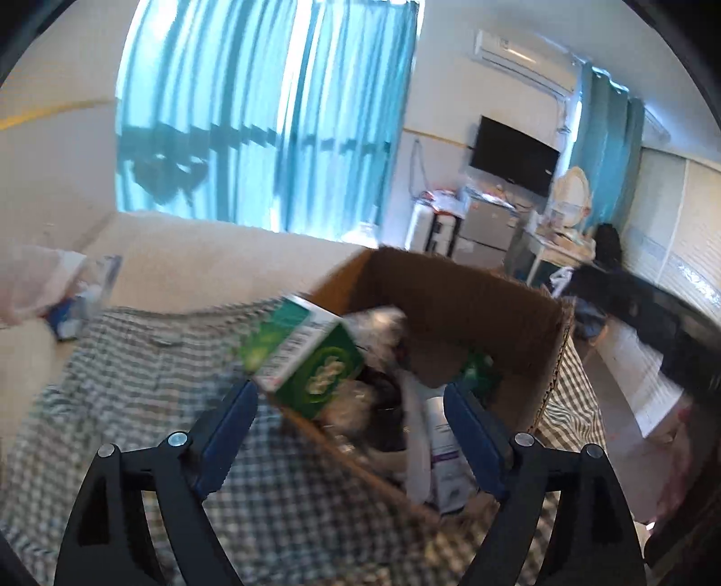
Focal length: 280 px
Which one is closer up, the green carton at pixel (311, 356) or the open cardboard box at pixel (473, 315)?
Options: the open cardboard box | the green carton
the green carton
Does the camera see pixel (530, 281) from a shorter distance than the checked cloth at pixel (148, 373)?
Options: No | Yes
No
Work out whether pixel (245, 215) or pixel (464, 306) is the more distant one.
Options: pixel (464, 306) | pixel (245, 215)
pixel (245, 215)
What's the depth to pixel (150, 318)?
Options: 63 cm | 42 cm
42 cm
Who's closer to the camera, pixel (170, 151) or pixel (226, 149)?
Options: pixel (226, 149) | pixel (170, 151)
pixel (170, 151)
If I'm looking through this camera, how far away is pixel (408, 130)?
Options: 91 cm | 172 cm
172 cm
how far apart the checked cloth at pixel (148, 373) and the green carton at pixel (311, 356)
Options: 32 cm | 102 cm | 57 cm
32 cm
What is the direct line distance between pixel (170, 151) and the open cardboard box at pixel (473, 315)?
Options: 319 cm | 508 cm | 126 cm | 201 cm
126 cm
